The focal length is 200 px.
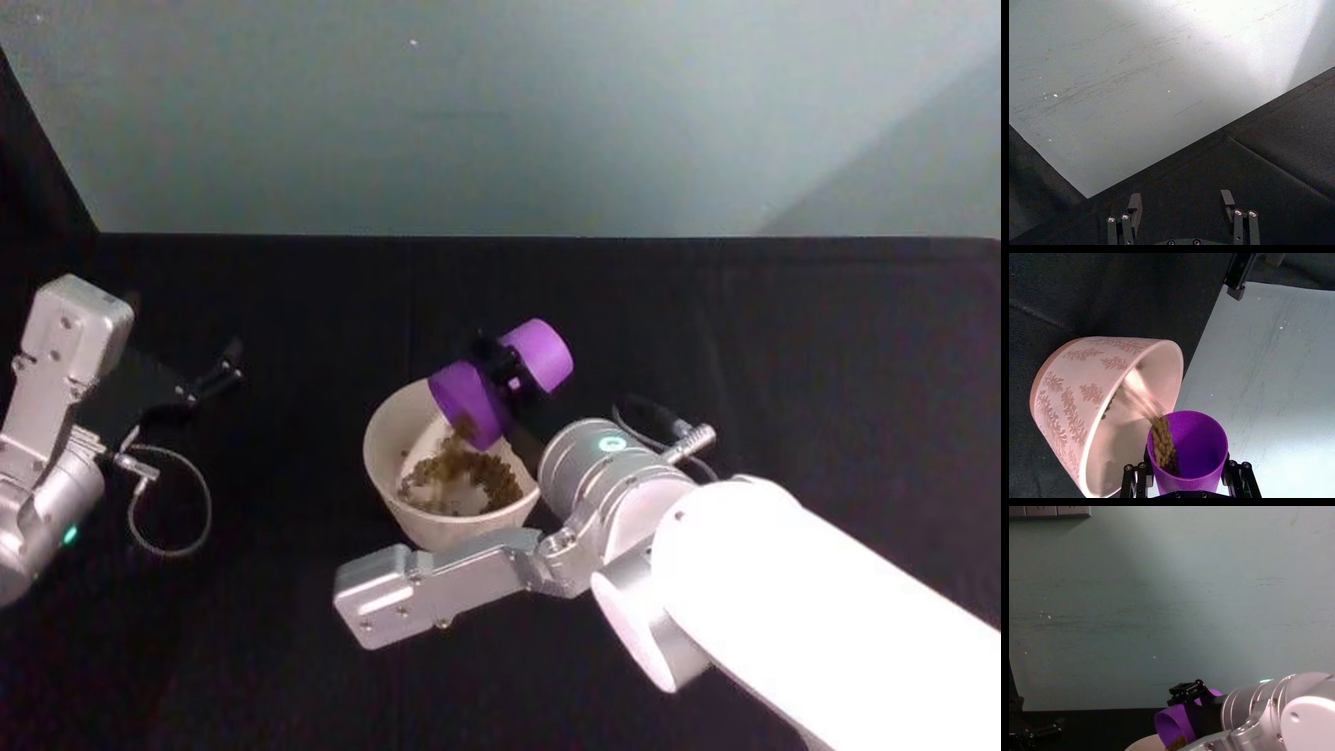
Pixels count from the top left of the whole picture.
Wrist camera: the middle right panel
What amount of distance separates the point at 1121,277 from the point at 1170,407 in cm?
14.3

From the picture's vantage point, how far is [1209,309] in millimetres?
473

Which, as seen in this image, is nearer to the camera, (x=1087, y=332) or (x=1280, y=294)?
(x=1087, y=332)

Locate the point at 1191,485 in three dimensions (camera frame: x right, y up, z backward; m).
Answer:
(0.013, -0.070, -0.128)

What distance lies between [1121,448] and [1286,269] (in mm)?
739

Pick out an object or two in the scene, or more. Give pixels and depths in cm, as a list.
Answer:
- pale pink leaf-patterned bowl (1062,387): 13.0 cm
- cup (1188,456): 16.9 cm

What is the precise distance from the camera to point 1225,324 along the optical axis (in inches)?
30.75

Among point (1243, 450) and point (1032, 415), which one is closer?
point (1032, 415)

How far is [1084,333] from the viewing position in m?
0.178

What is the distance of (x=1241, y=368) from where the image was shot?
740mm

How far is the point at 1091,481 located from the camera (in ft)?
0.475

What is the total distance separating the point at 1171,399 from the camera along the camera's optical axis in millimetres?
229

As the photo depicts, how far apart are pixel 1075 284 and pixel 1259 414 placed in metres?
0.700

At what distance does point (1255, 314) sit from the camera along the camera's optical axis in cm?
75.4

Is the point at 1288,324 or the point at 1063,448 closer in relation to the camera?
the point at 1063,448

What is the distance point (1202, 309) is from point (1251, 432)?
1.585ft

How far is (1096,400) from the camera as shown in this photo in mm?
112

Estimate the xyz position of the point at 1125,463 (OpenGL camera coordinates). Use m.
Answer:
(-0.044, -0.084, -0.192)
